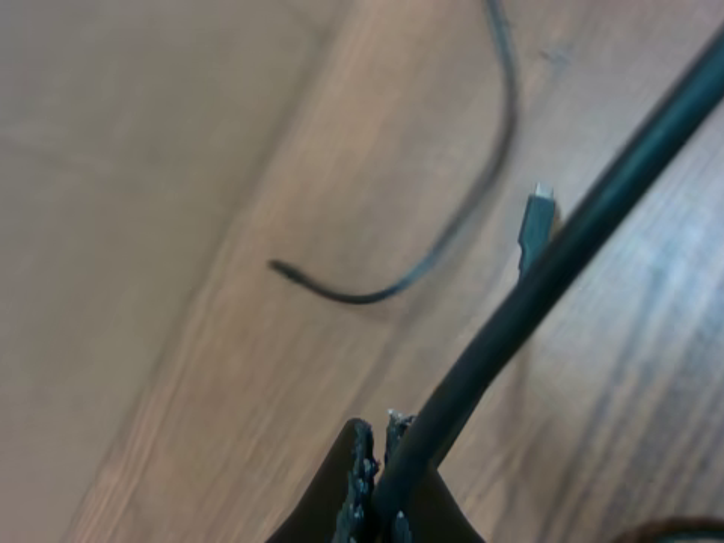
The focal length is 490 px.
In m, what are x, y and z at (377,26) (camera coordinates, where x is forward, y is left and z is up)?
(0.321, -0.011, 0.161)

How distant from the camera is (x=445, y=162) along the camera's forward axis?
276mm

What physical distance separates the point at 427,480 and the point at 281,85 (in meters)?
0.319

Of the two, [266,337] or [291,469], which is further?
[266,337]

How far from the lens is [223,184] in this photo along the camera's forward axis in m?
0.352

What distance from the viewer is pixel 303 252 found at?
327mm

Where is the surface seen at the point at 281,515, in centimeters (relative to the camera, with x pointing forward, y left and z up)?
(30.4, 5.0, -15.1)

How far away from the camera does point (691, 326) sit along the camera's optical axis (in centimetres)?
19.6

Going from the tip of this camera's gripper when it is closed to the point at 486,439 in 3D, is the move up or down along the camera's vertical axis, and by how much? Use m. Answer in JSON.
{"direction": "down", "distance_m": 0.049}

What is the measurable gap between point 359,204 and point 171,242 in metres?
0.140

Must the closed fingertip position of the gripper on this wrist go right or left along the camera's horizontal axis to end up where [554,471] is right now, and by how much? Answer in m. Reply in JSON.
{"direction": "right", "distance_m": 0.084}

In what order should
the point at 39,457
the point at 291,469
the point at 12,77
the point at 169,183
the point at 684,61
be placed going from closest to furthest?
1. the point at 684,61
2. the point at 12,77
3. the point at 291,469
4. the point at 169,183
5. the point at 39,457

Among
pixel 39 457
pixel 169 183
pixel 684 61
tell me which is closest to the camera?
pixel 684 61

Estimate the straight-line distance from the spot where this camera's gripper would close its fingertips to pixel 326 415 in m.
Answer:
0.210

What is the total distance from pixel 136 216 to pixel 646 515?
323 mm

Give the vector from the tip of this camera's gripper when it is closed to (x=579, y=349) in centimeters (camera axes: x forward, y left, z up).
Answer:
(12.5, -9.6, -0.2)

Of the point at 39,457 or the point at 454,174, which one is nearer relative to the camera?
the point at 454,174

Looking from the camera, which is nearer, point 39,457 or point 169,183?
point 169,183

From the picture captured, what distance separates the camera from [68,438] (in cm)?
38.3

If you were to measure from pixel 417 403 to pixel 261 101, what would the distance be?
22.3cm

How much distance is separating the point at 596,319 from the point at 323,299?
16.1 centimetres

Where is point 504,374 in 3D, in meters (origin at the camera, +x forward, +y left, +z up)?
(0.238, -0.070, -0.051)

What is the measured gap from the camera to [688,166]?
0.205 metres

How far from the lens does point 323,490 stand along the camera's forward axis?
6.6 centimetres

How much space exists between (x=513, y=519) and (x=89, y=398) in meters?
0.315

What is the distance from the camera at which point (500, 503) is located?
230 mm

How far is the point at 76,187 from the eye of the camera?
0.956 feet
